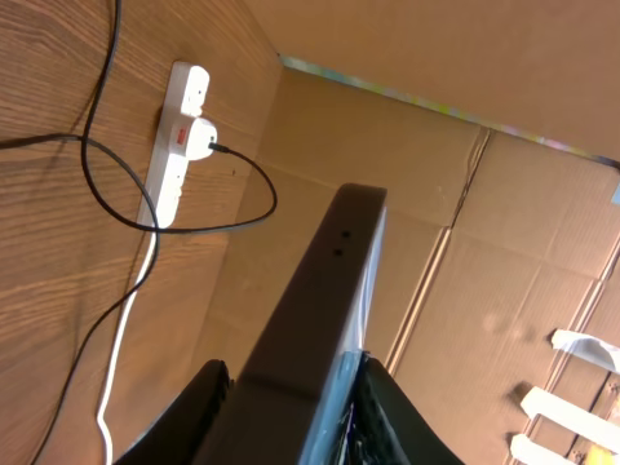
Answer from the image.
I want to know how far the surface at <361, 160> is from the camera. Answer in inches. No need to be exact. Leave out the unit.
36
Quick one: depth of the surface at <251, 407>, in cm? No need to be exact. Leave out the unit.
6
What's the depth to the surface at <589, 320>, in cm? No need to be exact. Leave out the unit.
87
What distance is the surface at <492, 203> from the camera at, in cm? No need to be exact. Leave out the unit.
88
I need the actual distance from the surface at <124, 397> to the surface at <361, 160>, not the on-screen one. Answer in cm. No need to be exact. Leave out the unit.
64
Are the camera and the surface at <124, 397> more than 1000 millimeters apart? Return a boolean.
False
